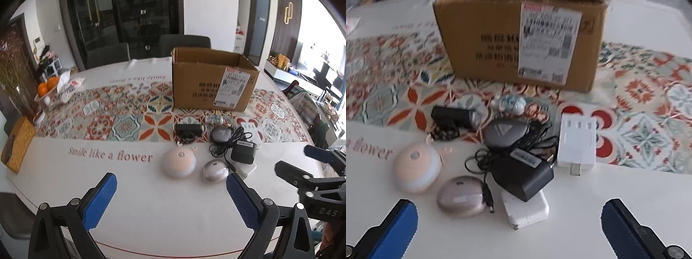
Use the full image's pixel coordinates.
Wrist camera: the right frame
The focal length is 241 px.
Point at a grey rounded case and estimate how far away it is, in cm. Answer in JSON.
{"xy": [505, 131], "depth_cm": 30.6}
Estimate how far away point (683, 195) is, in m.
0.252
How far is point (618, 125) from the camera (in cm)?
32.7
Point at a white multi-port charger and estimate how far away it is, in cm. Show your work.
Position in the image: (577, 142)
Opposite edges: (558, 143), (596, 146)
Apparent size = sqrt((596 - 558)^2 + (146 - 143)^2) = 38 px
Real size ≈ 5.0 cm
Depth = focal length * real size / apparent size = 241 * 5.0 / 38 = 31.7 cm
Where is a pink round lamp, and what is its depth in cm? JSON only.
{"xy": [417, 166], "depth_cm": 28.4}
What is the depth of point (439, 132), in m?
0.344
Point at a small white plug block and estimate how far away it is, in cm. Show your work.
Position in the image: (526, 210)
Opposite edges: (505, 211), (545, 197)
Apparent size = sqrt((545 - 505)^2 + (211 - 197)^2) = 42 px
Real size ≈ 4.4 cm
Depth = focal length * real size / apparent size = 241 * 4.4 / 42 = 25.2 cm
